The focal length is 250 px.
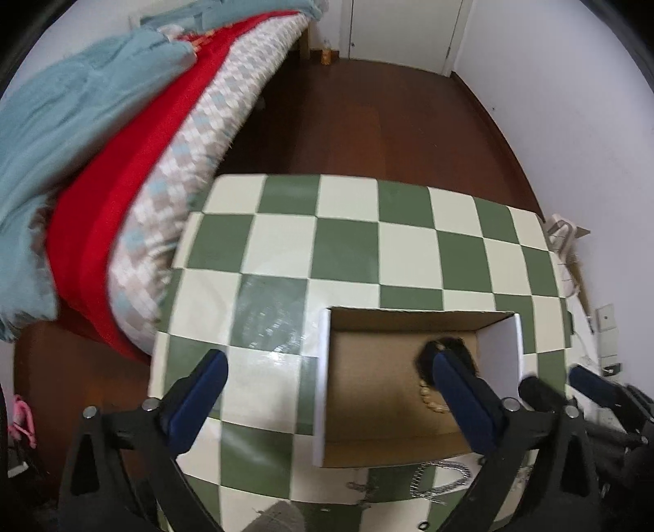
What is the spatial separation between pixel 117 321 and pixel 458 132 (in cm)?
156.4

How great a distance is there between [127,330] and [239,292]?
0.632 ft

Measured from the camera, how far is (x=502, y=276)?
27.6 centimetres

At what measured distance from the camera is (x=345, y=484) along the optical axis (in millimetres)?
187

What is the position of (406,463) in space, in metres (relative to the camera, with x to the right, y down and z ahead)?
(0.057, 0.135, 0.139)

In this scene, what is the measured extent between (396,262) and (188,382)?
24.3 centimetres

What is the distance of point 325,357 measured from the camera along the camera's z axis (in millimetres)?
170

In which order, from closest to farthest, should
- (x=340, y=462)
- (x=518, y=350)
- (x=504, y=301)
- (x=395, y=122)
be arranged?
(x=340, y=462)
(x=518, y=350)
(x=504, y=301)
(x=395, y=122)

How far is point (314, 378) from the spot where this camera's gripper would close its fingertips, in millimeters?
118

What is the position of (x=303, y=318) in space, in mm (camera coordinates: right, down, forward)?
(-25, 42, 251)

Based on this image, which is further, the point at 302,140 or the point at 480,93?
the point at 480,93

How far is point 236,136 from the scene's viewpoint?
0.992 m

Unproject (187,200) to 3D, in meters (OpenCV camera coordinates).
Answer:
(-0.221, -0.119, 0.333)

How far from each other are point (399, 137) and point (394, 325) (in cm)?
109.6

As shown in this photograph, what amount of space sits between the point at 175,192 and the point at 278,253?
0.209 meters

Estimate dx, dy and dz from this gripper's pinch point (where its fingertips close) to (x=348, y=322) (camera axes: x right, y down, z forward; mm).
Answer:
(17, 5, 85)

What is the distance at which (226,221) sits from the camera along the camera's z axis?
0.957ft

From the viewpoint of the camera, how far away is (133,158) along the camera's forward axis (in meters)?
0.284

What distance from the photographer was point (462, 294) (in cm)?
26.4

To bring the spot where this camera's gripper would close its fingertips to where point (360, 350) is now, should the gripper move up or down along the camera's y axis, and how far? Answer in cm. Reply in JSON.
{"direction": "down", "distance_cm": 3.7}

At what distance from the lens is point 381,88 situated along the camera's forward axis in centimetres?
122.6

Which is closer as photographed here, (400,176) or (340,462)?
(340,462)

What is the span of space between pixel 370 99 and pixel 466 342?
141.6 cm

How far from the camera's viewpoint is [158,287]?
272mm

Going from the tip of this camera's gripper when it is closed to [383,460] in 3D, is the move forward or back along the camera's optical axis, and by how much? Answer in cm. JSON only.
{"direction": "forward", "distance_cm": 1.8}

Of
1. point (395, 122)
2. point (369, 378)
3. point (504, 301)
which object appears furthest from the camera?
point (395, 122)

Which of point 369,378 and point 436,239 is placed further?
point 436,239
